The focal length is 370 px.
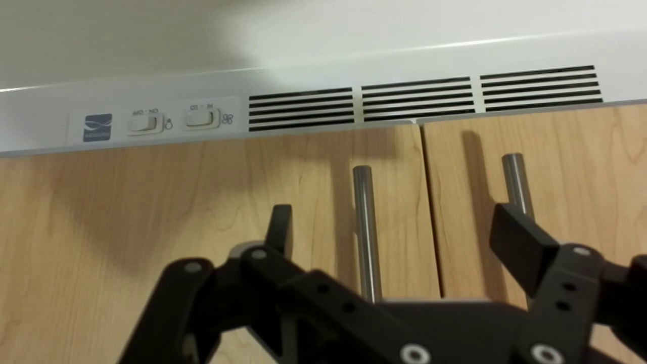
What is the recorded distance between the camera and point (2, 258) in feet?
0.88

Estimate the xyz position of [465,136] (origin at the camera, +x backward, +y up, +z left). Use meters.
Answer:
(-0.257, 0.032, -0.097)

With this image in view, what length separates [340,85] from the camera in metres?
0.28

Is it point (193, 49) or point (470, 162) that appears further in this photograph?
point (193, 49)

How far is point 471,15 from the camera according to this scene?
26.3 centimetres

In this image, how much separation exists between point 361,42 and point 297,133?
0.09 meters

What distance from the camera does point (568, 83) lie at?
0.27 metres

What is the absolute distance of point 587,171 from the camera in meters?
0.24

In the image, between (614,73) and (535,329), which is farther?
(614,73)

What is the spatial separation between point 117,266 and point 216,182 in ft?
0.29

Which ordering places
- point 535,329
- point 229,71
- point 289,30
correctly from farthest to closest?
point 229,71 → point 289,30 → point 535,329

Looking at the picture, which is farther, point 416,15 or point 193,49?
point 193,49

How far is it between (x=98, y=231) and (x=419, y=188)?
22.9 centimetres

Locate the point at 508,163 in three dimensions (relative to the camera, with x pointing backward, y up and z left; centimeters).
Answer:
(-22.3, 1.2, -11.0)

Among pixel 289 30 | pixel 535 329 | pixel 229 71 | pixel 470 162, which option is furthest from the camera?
pixel 229 71

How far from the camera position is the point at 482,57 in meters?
0.28

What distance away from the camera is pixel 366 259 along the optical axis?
0.698 ft

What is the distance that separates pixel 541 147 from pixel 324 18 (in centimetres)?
17.5

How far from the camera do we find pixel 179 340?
8.0cm

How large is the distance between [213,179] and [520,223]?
20.0 centimetres

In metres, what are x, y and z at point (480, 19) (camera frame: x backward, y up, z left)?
(-0.266, 0.117, -0.111)

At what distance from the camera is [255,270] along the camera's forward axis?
10.7 cm

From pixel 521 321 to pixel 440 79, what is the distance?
0.22 meters
